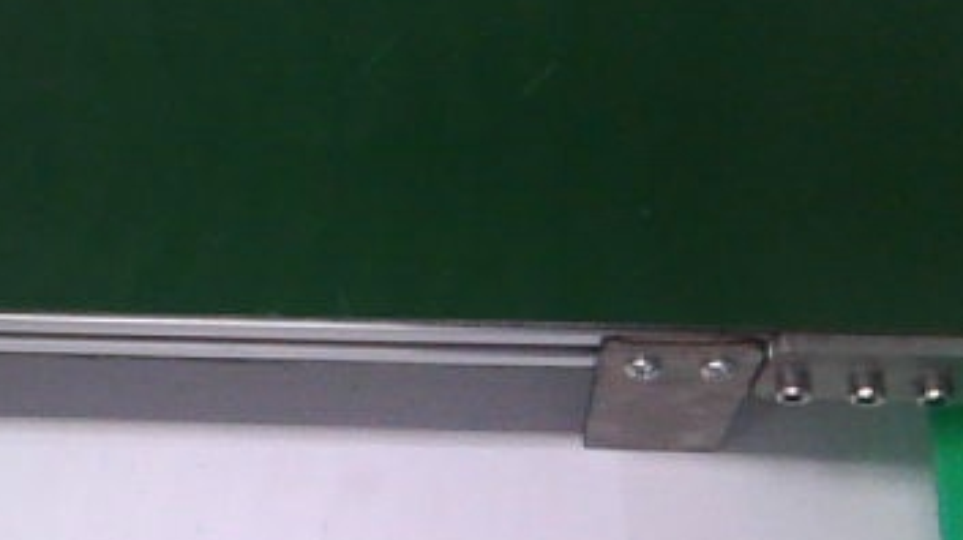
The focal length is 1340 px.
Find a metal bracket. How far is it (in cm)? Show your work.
Pixel: (664, 391)
Endpoints: (593, 395), (746, 395)
Size in pixels = 746 − 593 = 153 px
Real size ≈ 3.4 cm
Distance = focal length × real size / size in pixels = 1340 × 3.4 / 153 = 29.8 cm
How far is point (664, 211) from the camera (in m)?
0.29
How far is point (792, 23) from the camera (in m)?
0.31
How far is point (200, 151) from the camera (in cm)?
30.6
